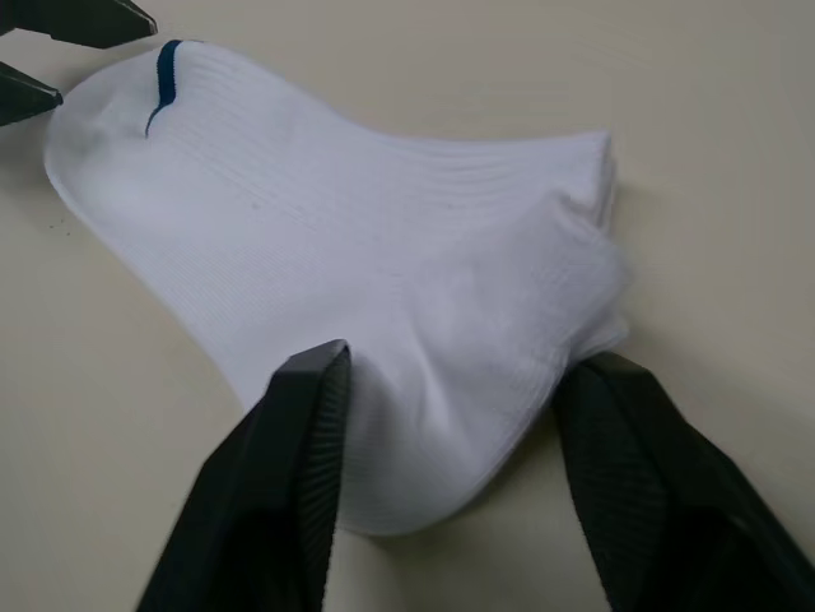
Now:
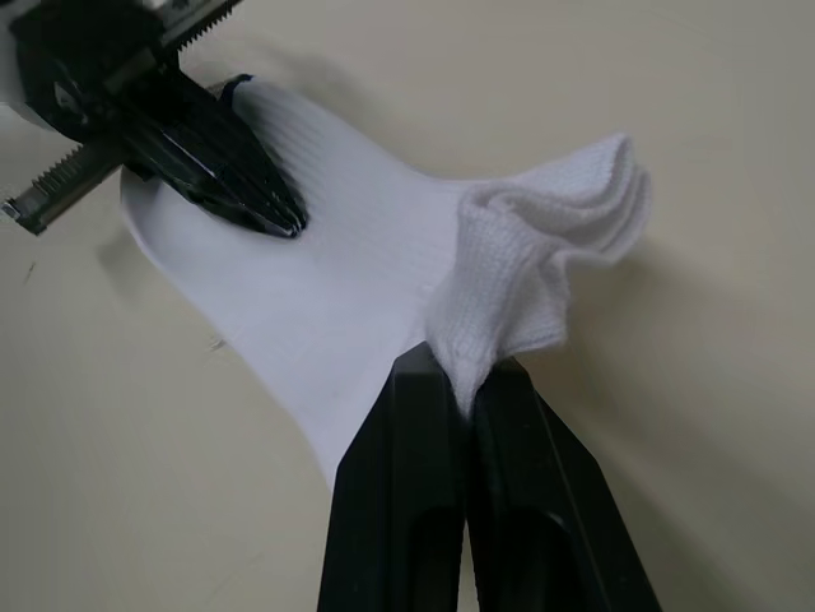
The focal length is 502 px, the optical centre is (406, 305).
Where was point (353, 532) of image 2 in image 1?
on the gripper
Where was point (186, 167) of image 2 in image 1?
moved
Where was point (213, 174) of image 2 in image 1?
moved
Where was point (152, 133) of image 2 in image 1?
moved
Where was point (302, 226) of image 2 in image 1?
moved
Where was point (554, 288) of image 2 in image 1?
moved
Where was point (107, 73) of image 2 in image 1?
moved
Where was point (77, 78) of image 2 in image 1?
moved
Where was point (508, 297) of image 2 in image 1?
moved
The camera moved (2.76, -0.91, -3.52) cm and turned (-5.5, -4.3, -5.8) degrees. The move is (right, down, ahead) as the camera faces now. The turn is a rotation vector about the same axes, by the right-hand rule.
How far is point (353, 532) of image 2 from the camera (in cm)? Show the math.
Match in image 1: it moves with the camera, so can't triangulate
Depth ≈ 5.9 cm
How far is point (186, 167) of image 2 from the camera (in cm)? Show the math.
Match in image 1: it moved, so can't triangulate
Depth ≈ 16.0 cm
